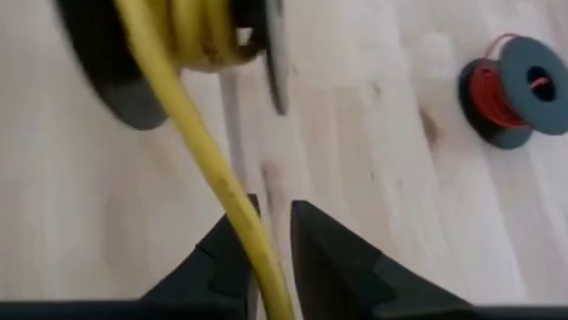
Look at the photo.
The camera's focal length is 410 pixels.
More than 4 centimetres wide: is that true of the small red-and-black spool at (519, 98)?
yes

depth from camera for the small red-and-black spool at (519, 98)
24.7 centimetres

